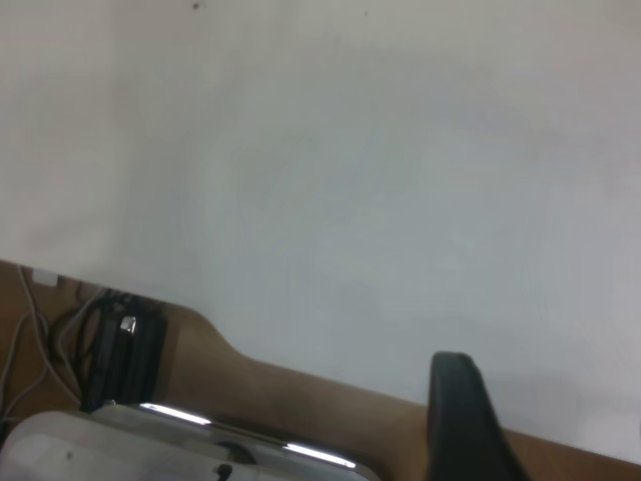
Tell me the distance from the viewpoint to pixel 575,73. (Unit: m) Round it.
In camera coordinates, pixel 575,73 has a depth of 0.47 m.
does pixel 575,261 exceed 1 m in distance from the camera
No
Tell me how far it is between pixel 575,73 and pixel 268,27. (Unit: m) Round it.
Measured point to point, pixel 575,73 and pixel 268,27 are 0.25 m apart.
Does pixel 192,362 lie farther from the camera than pixel 268,27?
Yes
